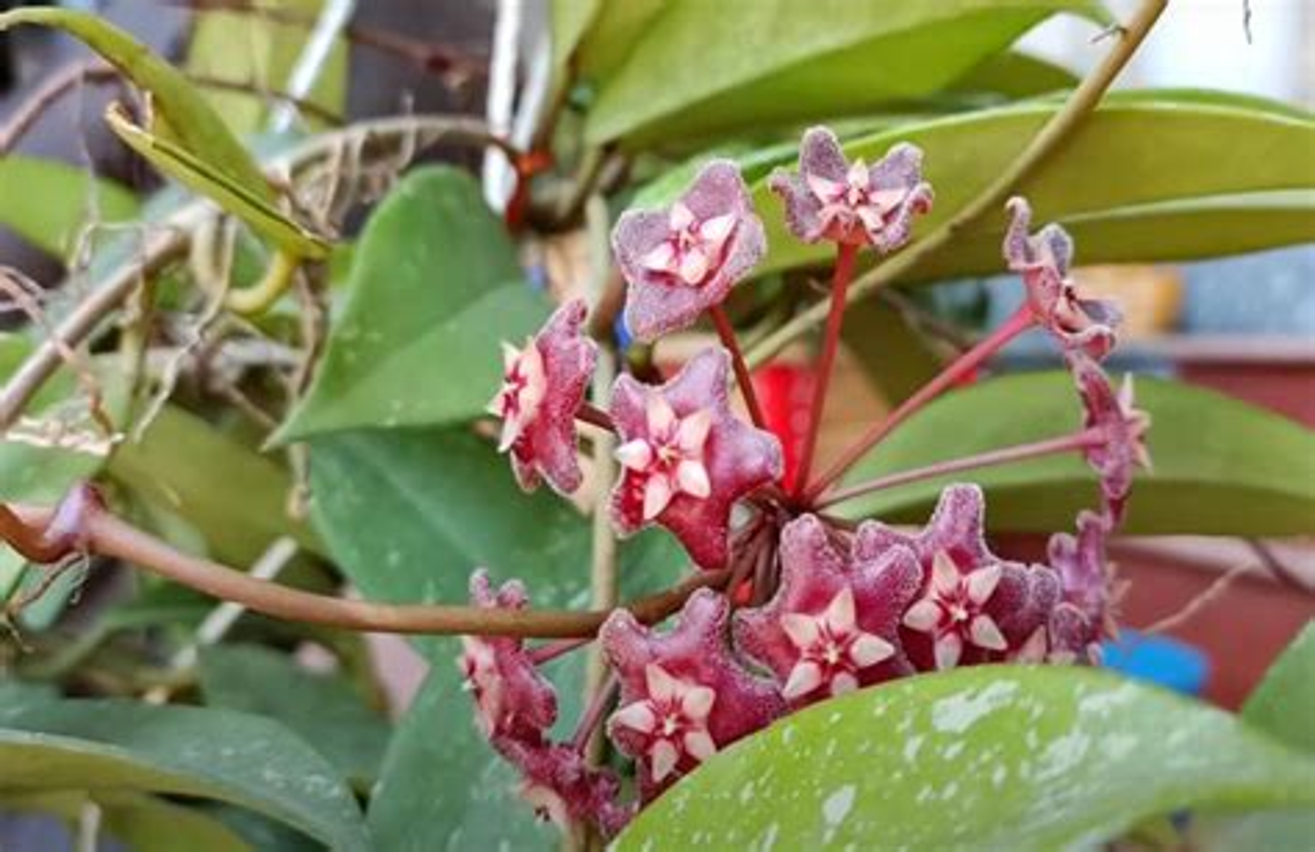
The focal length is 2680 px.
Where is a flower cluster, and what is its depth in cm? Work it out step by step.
Position in the image: (767, 534)
Edge pixels: (511, 761), (1066, 234)
Apparent size = sqrt((1066 - 511)^2 + (761 - 234)^2) = 765 px
True size: about 6.3 cm
Depth = focal length * true size / apparent size = 2680 * 6.3 / 765 = 22.1 cm
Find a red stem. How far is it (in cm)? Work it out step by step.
Position in the image: (969, 464)
Edge pixels: (819, 500), (1102, 434)
Apparent size = sqrt((1102 - 819)^2 + (500 - 434)^2) = 291 px
True size: about 2.7 cm
Depth = focal length * true size / apparent size = 2680 * 2.7 / 291 = 24.9 cm
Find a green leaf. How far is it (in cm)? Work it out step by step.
Position in the image: (423, 314)
Edge pixels: (362, 426), (481, 195)
Apparent size = sqrt((481 - 362)^2 + (426 - 195)^2) = 260 px
True size: about 2.7 cm
Depth = focal length * true size / apparent size = 2680 * 2.7 / 260 = 27.8 cm
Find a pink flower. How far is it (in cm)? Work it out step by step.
Position in the image: (686, 456)
Edge pixels: (681, 370), (703, 567)
Apparent size = sqrt((703 - 681)^2 + (567 - 370)^2) = 198 px
True size: about 1.6 cm
Depth = focal length * true size / apparent size = 2680 * 1.6 / 198 = 21.7 cm
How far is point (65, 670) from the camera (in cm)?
33.9
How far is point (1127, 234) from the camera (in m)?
0.28
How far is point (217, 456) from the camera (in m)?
0.33
